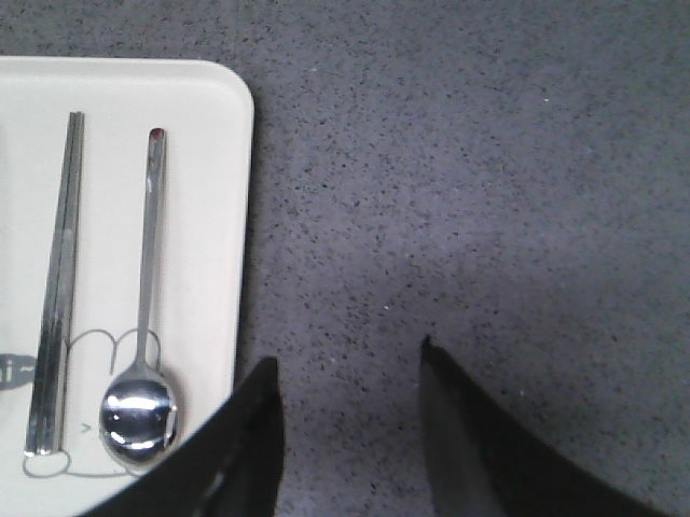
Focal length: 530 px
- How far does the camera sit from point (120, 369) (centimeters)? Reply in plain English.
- Roughly 26.9 centimeters.
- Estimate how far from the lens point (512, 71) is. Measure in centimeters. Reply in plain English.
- 33.6 centimeters.
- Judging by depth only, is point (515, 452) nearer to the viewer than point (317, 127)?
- Yes.
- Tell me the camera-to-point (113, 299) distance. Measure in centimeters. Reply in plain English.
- Roughly 27.9 centimeters.
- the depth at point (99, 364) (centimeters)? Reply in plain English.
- 26.9 centimeters.
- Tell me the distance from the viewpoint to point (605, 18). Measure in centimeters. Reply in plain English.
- Close to 35.2 centimeters.
